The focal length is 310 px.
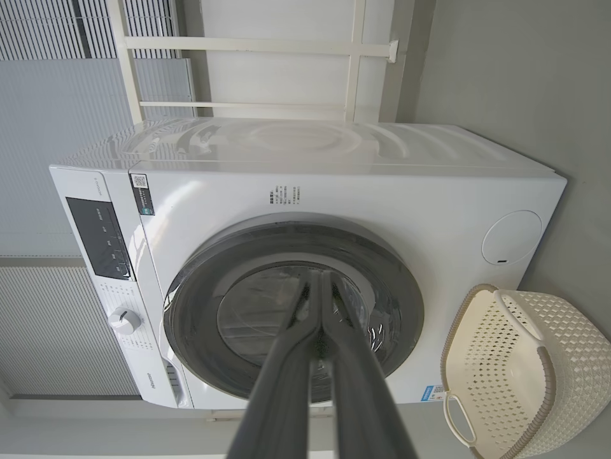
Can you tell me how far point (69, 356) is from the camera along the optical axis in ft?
5.22

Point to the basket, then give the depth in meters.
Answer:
(585,376), 0.345 meters

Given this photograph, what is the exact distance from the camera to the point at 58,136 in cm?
111.0

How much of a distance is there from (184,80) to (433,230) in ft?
3.19

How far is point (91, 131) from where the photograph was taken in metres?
1.11

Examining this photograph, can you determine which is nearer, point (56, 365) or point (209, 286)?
point (209, 286)

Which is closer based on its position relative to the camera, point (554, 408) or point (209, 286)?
point (554, 408)

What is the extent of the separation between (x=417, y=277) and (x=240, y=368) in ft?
1.20

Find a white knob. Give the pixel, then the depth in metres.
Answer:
[124, 320], 0.543 metres

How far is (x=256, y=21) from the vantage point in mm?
1017

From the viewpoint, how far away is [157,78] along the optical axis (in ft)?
3.43

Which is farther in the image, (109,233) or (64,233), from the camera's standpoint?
(64,233)

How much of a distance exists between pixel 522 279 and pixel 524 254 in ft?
0.23

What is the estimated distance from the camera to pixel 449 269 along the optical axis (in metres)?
0.54

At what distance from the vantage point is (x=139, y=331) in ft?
1.88

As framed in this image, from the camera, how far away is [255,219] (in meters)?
0.45

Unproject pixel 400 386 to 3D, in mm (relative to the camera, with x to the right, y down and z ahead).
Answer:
(209, 346, 687)

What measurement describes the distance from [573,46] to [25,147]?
5.168ft

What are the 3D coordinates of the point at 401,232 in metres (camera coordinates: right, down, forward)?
(0.152, 0.005, 0.494)

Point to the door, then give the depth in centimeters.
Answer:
[191,312], 51.5 centimeters
